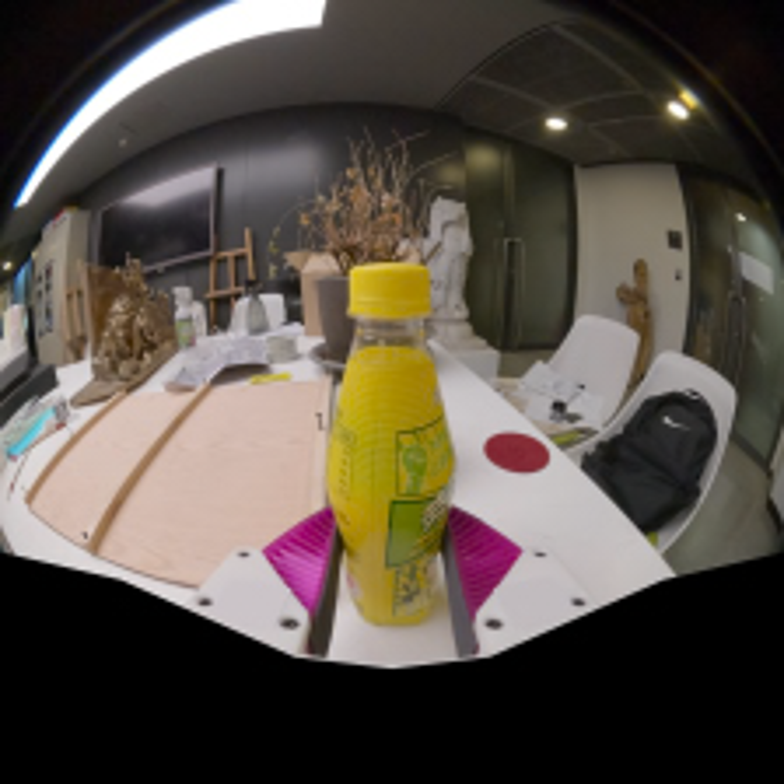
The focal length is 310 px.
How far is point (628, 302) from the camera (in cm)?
252.1
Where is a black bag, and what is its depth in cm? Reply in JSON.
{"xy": [635, 460], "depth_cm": 59.2}
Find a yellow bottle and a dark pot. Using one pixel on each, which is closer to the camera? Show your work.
Yellow bottle: pixel (390, 460), depth ≈ 10.6 cm
Dark pot: pixel (334, 292), depth ≈ 55.7 cm
Comparison: 10.6 < 55.7
Closer: yellow bottle
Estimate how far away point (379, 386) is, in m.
0.10
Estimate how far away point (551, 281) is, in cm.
325.4
